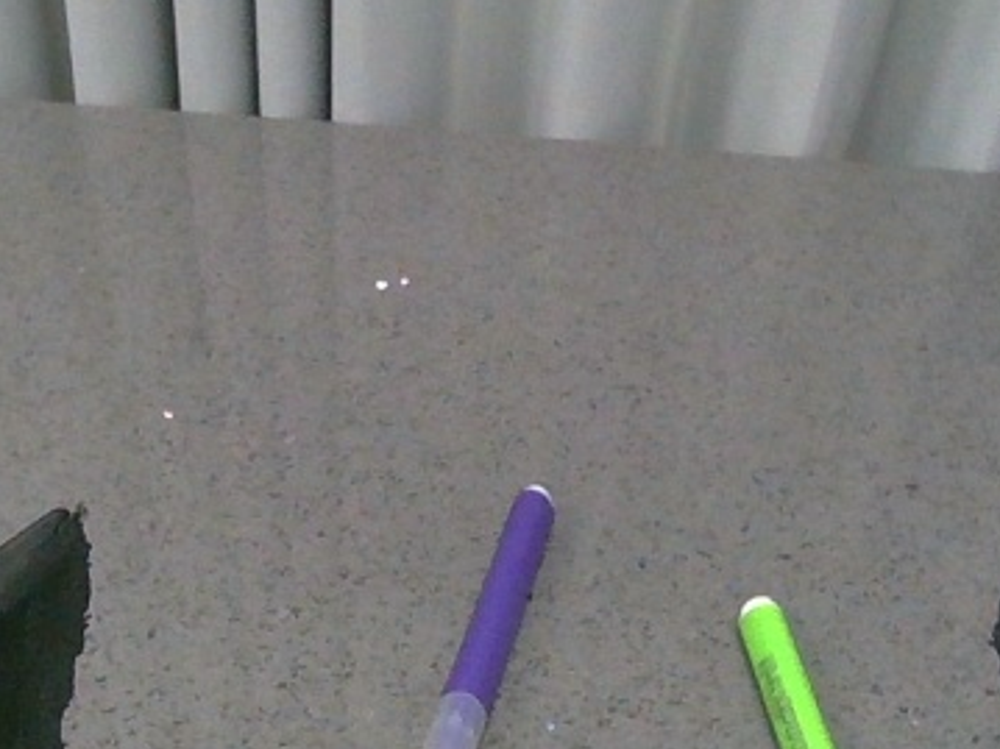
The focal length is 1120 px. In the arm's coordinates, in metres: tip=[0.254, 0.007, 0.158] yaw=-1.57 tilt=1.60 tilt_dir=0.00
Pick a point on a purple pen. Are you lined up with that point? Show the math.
Purple pen: at (488, 650)
Where the gripper would land, going straight down: below the picture
Error right in the picture: about 0.010 m
Error up in the picture: about 0.181 m
Picture right, in the arm's axes = (cos(yaw), sin(yaw)) = (cos(-1.57), sin(-1.57)) = (0.001, -1.000)
Picture up, in the arm's axes = (-sin(yaw), cos(yaw)) = (1.000, 0.001)
Move = error right * picture right + error up * picture up = 0.010 * (0.001, -1.000) + 0.181 * (1.000, 0.001) = (0.181, -0.010) m
Target = tip + move = (0.254, 0.007) + (0.181, -0.010) = (0.435, -0.003) m
Distance to move = sqrt(0.181^2 + (-0.010)^2) = 0.181 m
Lined up (within 0.02 m)? 0.181 >= 0.02, so no
